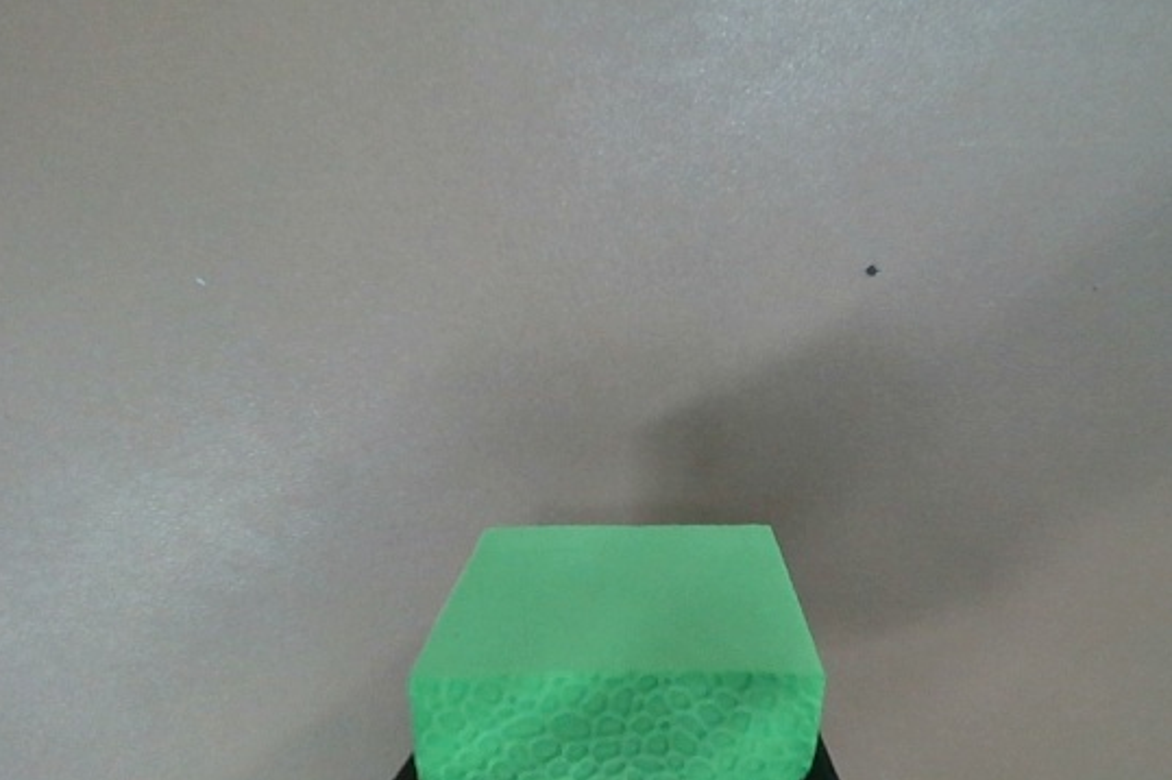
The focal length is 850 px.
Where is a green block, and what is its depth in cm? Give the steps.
Position in the image: (619, 683)
Edge pixels: (417, 740), (815, 740)
Span in pixels = 815 − 417 = 398 px
Real span ≈ 5.8 cm
Distance = focal length × real span / span in pixels = 850 × 5.8 / 398 = 12.4 cm
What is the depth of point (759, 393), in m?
0.215
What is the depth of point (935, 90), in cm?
19.8
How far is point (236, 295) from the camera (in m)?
0.213
